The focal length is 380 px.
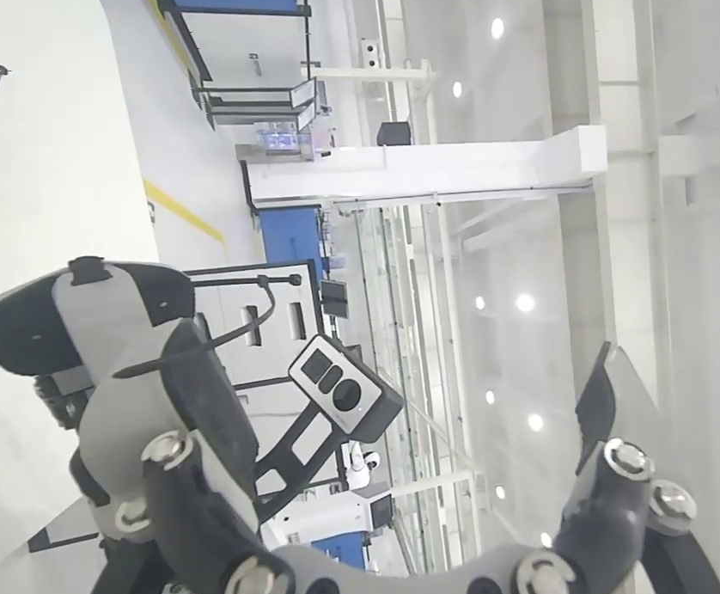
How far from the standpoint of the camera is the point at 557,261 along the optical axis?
12.175ft

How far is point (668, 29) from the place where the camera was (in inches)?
116.74

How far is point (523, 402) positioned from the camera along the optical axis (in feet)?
13.80

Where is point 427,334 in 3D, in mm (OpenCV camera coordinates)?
(889, 492, 4714)

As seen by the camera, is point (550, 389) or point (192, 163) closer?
point (192, 163)

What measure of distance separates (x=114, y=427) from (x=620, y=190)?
4123mm

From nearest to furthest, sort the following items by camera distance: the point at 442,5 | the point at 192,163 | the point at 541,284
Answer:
1. the point at 192,163
2. the point at 541,284
3. the point at 442,5

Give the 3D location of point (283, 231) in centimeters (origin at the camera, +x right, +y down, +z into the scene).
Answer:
(-59.4, -52.6, 325.5)

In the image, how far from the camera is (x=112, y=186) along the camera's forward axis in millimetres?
465

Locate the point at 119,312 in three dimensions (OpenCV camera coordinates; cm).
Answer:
(-7.4, 0.5, 13.0)

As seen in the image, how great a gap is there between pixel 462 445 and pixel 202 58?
15.170 ft

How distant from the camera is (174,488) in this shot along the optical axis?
7.5cm

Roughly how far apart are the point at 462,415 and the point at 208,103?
415.7 cm

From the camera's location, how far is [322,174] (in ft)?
10.43

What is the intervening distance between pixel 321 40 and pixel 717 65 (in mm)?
3552

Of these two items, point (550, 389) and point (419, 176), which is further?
point (550, 389)

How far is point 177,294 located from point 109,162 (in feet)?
1.34

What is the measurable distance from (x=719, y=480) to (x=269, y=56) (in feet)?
15.92

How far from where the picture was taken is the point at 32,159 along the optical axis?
353 mm

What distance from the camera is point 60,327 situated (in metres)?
0.13

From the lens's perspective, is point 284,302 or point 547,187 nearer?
point 284,302

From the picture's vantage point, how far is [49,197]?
366 millimetres

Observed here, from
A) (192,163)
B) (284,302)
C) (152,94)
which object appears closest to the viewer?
(284,302)
